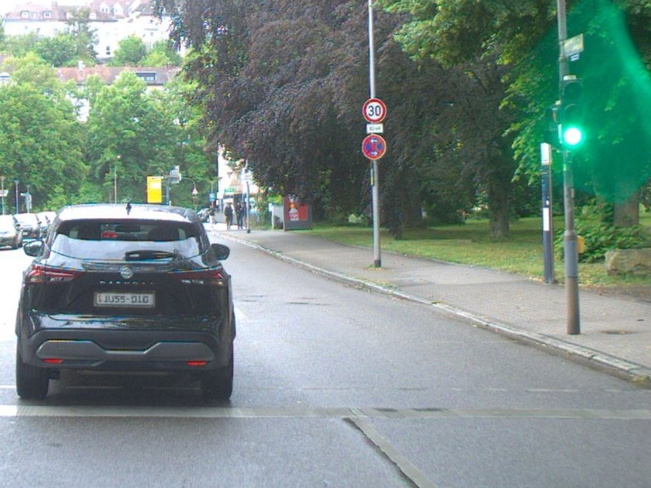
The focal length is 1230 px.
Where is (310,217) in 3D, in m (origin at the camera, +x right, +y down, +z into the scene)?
(-0.83, -1.42, 67.20)

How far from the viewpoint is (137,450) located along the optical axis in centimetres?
813

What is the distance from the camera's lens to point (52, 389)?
10.1 metres

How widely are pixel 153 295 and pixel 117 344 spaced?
0.46 m

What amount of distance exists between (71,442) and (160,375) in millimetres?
1332

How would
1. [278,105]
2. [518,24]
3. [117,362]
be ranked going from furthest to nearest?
[278,105] → [518,24] → [117,362]

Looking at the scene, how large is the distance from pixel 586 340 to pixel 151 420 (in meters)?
7.25

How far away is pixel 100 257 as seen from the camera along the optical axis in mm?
9300

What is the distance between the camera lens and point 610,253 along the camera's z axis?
23177 millimetres

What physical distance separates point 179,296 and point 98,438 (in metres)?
1.28

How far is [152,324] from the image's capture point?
936 centimetres

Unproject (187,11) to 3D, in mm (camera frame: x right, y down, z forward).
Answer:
(-6429, -10379, 56851)

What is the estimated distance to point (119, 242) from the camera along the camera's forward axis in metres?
9.35

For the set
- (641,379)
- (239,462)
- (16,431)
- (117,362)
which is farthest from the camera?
(641,379)

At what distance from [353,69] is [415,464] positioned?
2807cm

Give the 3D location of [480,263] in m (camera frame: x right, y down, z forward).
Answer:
(3.59, 0.43, 29.47)

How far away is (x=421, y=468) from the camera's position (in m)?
7.77

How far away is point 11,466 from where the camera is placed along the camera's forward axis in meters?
7.58

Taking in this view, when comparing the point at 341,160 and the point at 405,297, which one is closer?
the point at 405,297

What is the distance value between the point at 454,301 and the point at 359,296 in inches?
104

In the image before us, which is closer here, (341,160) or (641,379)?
(641,379)

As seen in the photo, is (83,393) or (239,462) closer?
(239,462)

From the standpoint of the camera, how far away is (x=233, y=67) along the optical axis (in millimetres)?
56149
